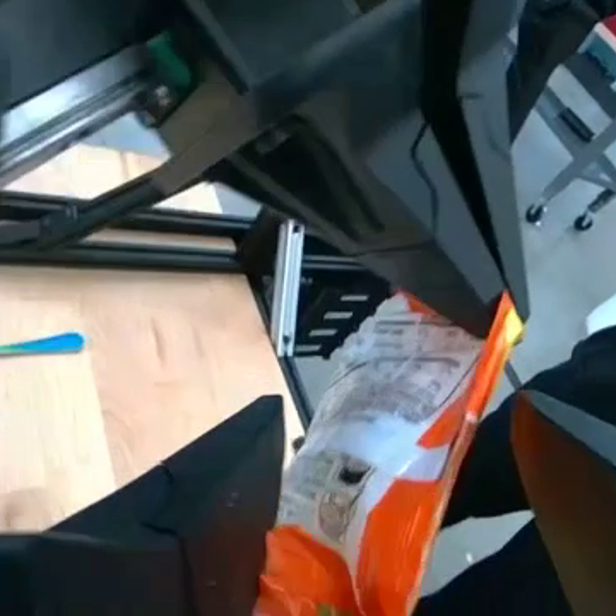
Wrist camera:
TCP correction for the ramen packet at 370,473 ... 0.4cm left and 1.8cm down
